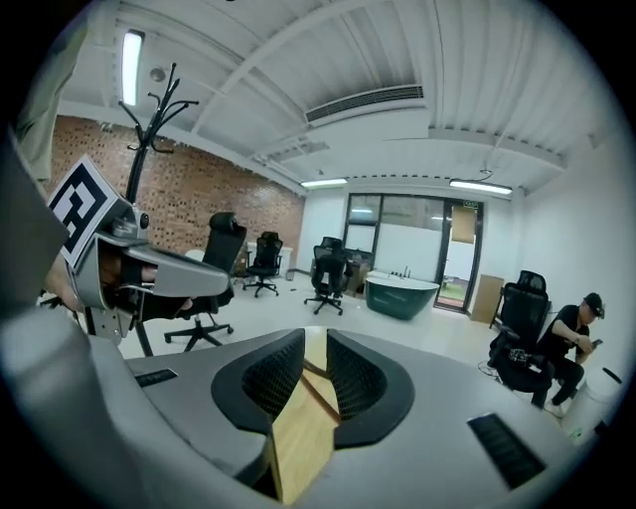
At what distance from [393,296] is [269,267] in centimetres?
350.1

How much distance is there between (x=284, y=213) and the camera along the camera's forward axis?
6.630m

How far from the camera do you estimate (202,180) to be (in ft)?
11.804

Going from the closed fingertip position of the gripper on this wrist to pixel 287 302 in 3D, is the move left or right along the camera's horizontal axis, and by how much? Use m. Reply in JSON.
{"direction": "left", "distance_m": 0.687}

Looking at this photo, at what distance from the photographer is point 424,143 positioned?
9.430 feet

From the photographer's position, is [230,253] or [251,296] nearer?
[230,253]

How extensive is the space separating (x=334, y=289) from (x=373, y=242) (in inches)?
148.36

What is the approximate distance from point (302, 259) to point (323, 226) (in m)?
2.004

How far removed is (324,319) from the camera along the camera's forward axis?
3266mm

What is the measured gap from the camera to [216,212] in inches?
164.08

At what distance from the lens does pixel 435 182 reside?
169.19 inches

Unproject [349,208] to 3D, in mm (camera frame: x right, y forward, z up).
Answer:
(1640, 6738, 2077)

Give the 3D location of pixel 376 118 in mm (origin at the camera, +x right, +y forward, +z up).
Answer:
(1161, 2148, 2504)

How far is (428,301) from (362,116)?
14.968 feet

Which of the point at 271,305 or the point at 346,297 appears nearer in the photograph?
the point at 271,305

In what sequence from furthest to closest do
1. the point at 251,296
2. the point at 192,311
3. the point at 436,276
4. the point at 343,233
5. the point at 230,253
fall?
the point at 343,233 → the point at 436,276 → the point at 251,296 → the point at 230,253 → the point at 192,311

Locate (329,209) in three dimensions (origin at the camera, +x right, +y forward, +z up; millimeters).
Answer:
(739, 6982, 2080)

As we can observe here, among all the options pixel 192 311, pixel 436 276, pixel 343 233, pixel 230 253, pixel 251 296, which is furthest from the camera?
pixel 343 233

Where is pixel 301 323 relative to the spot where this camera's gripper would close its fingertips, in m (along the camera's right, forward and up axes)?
(-0.245, 2.856, -1.407)

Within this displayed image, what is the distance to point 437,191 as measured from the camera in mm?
4603

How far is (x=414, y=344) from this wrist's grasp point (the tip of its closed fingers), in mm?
3598

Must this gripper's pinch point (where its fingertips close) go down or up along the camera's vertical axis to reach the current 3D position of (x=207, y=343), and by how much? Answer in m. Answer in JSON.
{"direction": "down", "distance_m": 1.256}

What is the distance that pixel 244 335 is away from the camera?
2229mm

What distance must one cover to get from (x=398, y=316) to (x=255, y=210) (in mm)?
5851

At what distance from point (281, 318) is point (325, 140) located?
417.6cm

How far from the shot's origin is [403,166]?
4.230 metres

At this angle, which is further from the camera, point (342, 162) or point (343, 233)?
point (343, 233)
